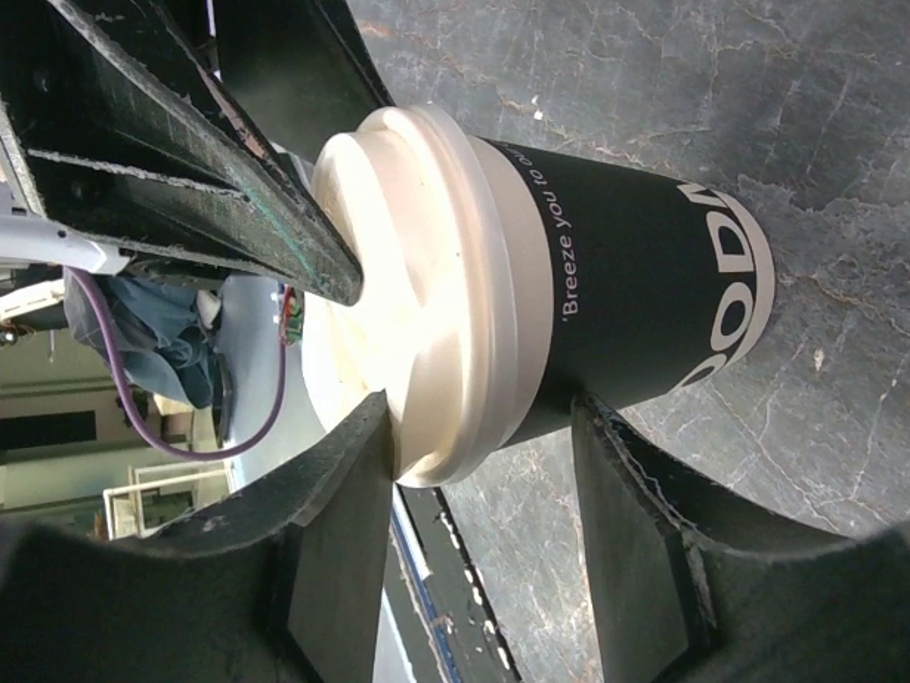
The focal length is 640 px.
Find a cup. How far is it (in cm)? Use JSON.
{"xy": [569, 275], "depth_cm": 12.3}
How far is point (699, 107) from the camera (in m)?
0.208
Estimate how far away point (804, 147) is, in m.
0.178
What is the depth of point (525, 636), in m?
0.308
